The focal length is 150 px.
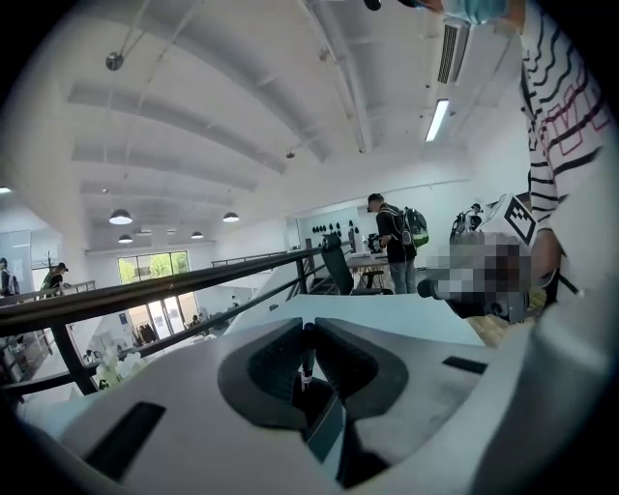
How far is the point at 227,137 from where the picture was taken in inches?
108.94

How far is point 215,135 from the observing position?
8.218 feet

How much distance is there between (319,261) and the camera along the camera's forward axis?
449.4 cm

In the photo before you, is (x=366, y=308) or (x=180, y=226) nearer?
(x=366, y=308)

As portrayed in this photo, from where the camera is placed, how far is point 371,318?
0.527 metres

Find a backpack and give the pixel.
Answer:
[417,227]

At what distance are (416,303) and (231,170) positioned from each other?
5436 millimetres

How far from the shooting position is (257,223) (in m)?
5.704

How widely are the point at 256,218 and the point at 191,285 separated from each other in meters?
5.633

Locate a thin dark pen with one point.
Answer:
[305,357]

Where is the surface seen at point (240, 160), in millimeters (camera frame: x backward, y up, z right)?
(-3718, 2584, -2016)

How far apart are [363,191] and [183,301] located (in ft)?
31.386

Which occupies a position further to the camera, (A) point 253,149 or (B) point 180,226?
(B) point 180,226

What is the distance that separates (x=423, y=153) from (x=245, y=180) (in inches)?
233.72

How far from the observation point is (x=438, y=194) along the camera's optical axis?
3.032m

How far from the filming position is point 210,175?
152.68 inches

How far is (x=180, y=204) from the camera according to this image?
454.3 centimetres

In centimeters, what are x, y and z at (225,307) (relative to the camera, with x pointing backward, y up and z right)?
(-753.5, -355.8, -483.9)

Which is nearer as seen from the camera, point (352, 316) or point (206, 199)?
point (352, 316)
